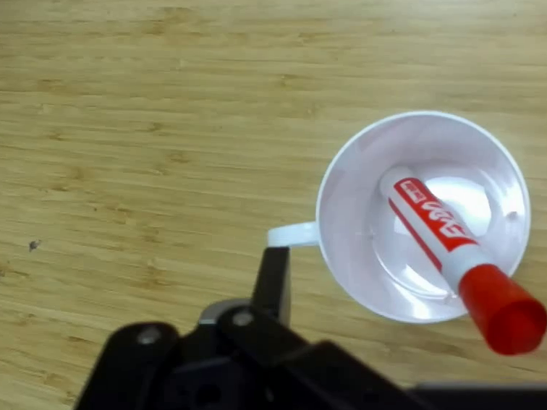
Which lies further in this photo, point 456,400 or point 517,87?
point 517,87

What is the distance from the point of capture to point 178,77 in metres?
0.325

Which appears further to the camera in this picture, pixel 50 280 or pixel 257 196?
pixel 50 280

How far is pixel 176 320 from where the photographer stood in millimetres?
311

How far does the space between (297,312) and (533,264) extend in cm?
12.2

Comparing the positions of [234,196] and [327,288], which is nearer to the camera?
[327,288]

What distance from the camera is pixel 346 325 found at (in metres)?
0.272

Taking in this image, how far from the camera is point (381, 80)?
27.5 centimetres

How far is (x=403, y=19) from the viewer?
0.272 m

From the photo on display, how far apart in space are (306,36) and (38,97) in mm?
185

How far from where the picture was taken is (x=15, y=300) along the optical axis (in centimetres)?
35.7

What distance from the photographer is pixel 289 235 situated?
8.06 inches

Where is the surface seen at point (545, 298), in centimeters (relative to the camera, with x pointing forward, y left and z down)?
(23.5, -12.6, 4.4)

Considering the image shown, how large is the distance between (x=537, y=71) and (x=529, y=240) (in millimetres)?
82

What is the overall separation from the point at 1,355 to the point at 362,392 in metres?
0.335

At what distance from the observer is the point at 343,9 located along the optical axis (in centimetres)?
28.6

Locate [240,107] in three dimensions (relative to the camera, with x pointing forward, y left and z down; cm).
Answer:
(30.7, 1.8, -5.6)
